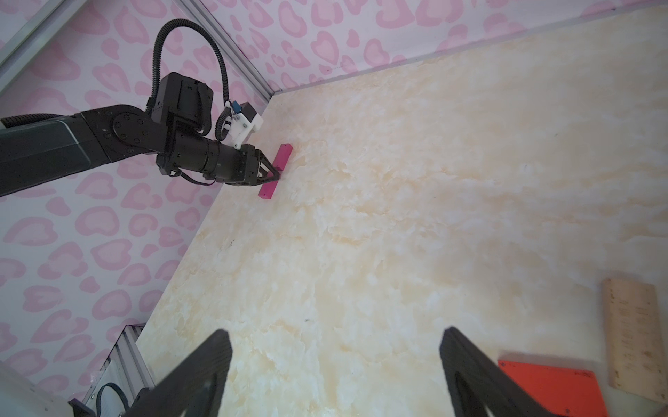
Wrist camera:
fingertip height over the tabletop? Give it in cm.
20.3

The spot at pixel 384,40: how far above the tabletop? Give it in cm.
3.0

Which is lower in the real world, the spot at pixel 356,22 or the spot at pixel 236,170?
spot at pixel 356,22

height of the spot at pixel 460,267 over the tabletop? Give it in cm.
0.0

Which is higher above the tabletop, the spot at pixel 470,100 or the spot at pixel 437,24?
spot at pixel 437,24

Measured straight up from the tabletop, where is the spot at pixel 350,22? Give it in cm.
8.3

